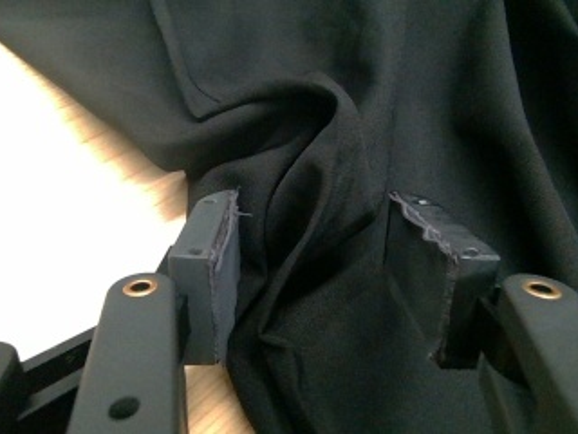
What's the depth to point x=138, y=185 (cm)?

13 cm

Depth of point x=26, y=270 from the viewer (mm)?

115 mm

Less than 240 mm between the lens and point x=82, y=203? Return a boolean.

true

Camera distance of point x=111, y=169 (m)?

0.13 m

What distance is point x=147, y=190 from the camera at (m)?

0.13 m

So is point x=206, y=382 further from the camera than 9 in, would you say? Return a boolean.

false

